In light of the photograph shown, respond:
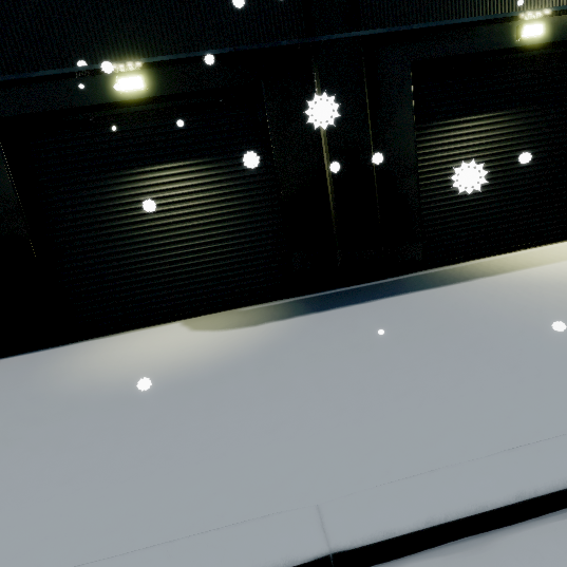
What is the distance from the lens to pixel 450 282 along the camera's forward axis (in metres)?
6.66

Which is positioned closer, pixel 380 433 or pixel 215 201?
pixel 380 433

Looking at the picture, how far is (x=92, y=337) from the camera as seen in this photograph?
7.42 metres

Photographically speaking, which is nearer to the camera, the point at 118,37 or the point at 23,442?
the point at 23,442

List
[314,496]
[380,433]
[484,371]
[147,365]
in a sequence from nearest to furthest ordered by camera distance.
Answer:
[314,496]
[380,433]
[484,371]
[147,365]

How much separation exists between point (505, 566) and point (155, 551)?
2.21 meters

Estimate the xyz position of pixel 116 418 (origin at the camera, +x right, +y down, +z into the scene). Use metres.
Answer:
(-1.95, 1.57, 3.97)

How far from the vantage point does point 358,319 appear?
18.4 ft

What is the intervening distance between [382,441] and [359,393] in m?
0.74

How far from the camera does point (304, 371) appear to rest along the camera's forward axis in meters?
4.30

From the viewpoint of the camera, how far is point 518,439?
2.75 meters

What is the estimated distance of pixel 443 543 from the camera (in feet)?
7.51

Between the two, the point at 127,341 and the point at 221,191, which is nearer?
the point at 127,341

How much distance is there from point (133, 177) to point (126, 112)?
1.27 metres

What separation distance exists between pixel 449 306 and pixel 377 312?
1128 mm

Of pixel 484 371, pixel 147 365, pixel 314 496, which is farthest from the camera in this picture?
pixel 147 365

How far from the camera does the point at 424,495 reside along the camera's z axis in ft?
7.82

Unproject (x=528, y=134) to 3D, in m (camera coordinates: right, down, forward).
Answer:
(5.73, -3.49, 7.85)

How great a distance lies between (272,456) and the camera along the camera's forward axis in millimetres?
2997

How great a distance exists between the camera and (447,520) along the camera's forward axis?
7.34 ft

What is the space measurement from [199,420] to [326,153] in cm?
544

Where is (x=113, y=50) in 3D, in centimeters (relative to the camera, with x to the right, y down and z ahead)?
(-308, -422, 596)

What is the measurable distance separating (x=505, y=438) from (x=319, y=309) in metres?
3.84
